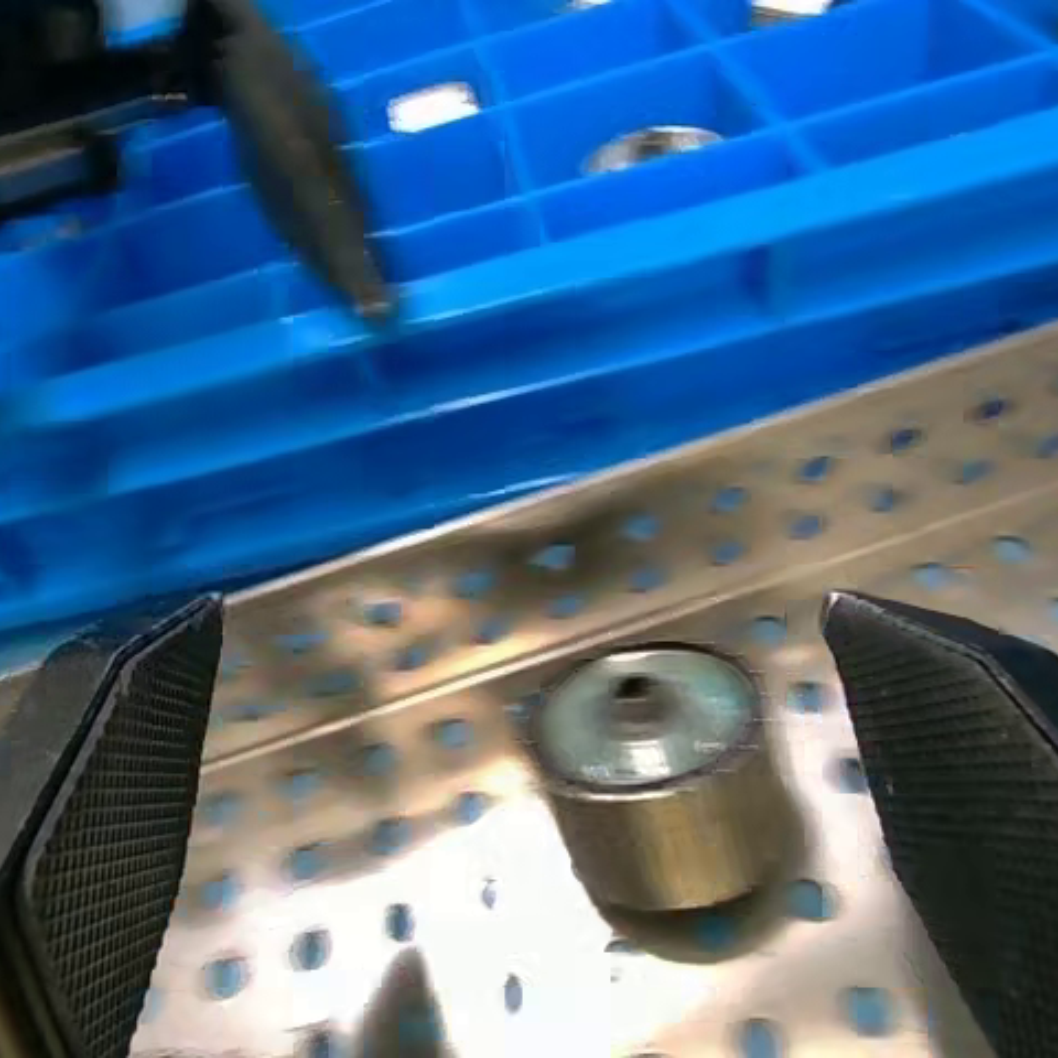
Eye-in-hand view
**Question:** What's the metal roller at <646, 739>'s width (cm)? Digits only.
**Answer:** 2.7

